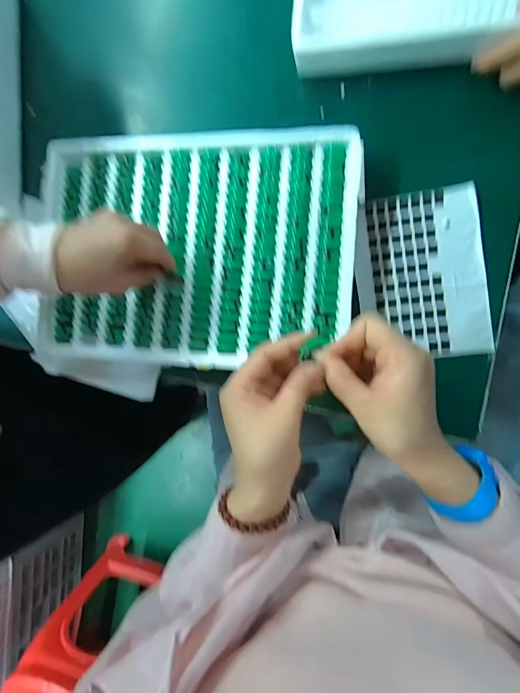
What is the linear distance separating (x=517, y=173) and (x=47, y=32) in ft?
2.02

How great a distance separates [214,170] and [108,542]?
54.29 inches

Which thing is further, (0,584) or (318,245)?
(0,584)

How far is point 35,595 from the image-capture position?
1.12 meters

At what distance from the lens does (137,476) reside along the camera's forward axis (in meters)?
1.29

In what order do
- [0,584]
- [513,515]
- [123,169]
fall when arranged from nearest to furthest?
[513,515], [123,169], [0,584]

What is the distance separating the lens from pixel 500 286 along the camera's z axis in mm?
373

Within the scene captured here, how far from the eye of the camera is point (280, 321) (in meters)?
0.39

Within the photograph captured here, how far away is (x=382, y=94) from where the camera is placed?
40.1 cm

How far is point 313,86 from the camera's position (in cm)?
41.4

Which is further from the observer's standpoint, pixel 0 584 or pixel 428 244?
pixel 0 584

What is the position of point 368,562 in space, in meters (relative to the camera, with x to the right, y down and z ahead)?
(0.089, 0.179, 0.297)

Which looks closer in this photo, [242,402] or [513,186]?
[242,402]

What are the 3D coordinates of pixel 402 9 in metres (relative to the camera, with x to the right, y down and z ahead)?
(0.148, -0.350, 0.374)

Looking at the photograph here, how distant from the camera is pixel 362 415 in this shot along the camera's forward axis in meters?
0.28

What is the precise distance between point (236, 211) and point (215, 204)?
0.03m

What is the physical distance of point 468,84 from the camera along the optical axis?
15.11 inches

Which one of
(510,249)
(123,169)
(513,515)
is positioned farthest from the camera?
(123,169)

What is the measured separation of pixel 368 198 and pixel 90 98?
15.87 inches

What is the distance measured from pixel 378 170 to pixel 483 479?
1.082 feet

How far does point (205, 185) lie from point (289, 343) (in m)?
0.23

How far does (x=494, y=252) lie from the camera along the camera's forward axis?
373 millimetres

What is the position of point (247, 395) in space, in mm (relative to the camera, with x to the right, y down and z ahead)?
(-10, 40, 293)
